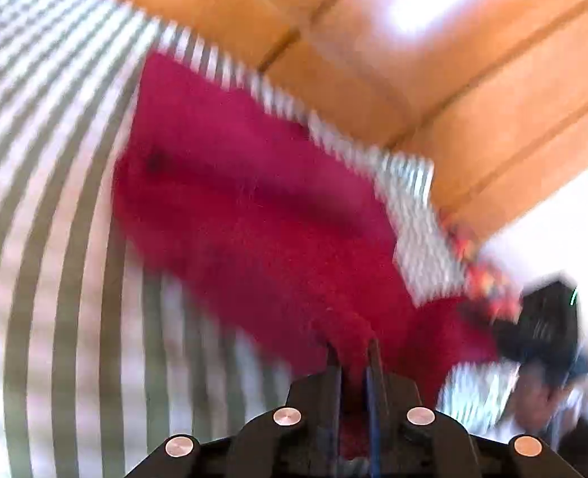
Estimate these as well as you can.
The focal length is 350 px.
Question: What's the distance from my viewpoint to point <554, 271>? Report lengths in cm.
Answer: 112.3

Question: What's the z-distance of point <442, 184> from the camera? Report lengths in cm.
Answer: 100.8

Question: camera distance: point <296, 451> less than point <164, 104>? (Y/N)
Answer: Y

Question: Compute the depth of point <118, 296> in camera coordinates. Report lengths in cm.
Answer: 18.2

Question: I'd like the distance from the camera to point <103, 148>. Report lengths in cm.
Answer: 23.5

